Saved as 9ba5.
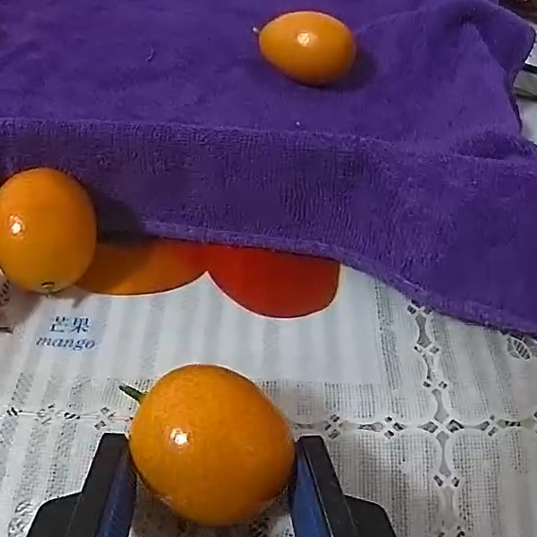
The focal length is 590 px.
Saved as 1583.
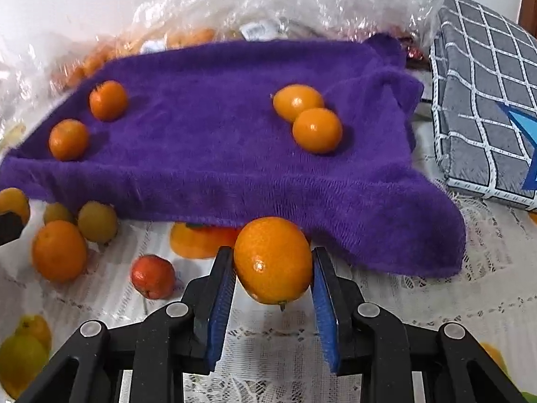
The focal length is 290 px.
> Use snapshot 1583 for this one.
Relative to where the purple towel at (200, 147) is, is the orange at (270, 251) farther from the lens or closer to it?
closer
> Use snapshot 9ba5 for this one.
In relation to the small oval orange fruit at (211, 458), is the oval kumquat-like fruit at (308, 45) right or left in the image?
right
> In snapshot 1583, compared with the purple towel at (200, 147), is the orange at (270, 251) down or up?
down
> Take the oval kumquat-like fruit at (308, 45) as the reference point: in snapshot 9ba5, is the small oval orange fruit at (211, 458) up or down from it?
down
